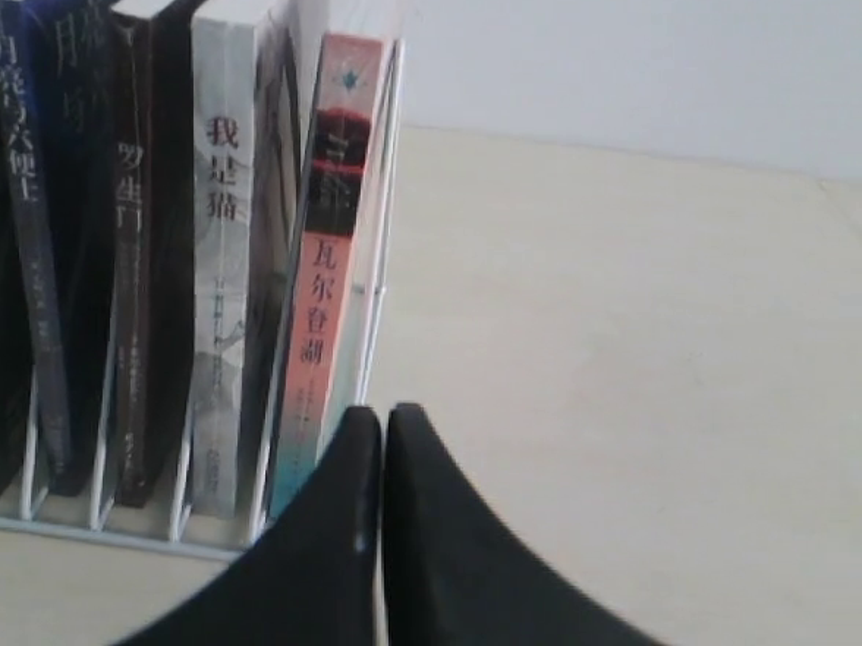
Measured against the claw, the rack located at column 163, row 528 lies left.
The camera sees the rack at a depth of 31.7 centimetres.
In the tool frame, the up-or-down offset from the tool line to the rack is 14.6 centimetres down.
